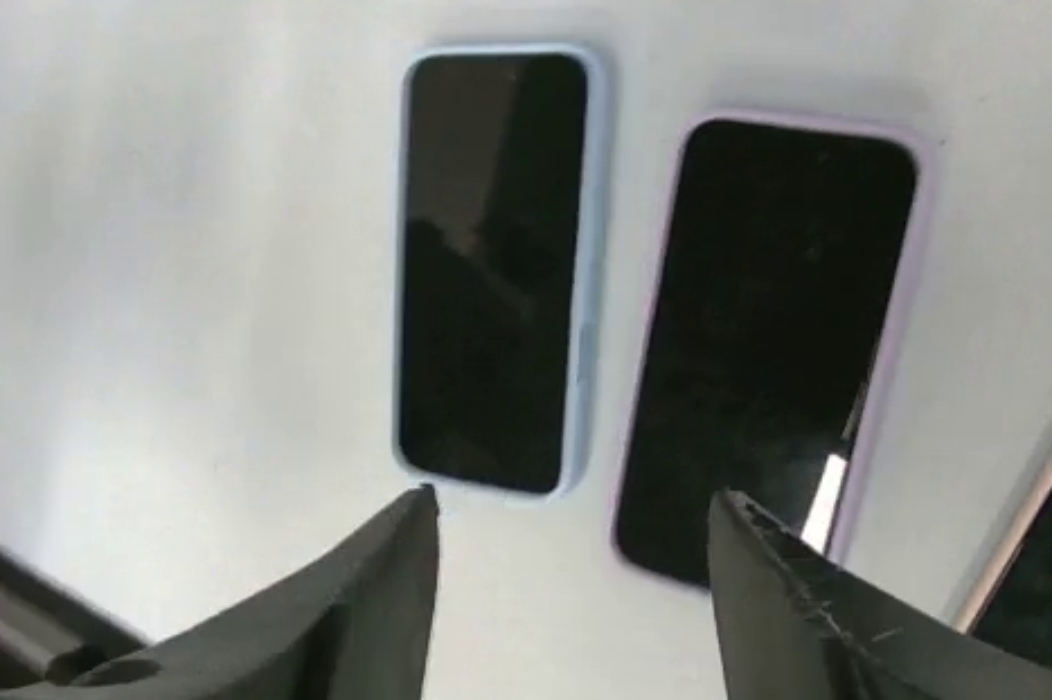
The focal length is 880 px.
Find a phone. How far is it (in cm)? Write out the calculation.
Location: (503, 154)
Edges: (491, 486), (508, 43)
Size in pixels = sqrt((508 - 491)^2 + (486 - 43)^2) = 443 px
Physical size: about 14.8 cm
Depth = focal length * physical size / size in pixels = 880 * 14.8 / 443 = 29.4 cm
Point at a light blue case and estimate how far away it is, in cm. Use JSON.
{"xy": [582, 345], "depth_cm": 28.9}
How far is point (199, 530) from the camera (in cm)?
38.7
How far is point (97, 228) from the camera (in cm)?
38.6
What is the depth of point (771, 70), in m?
0.261
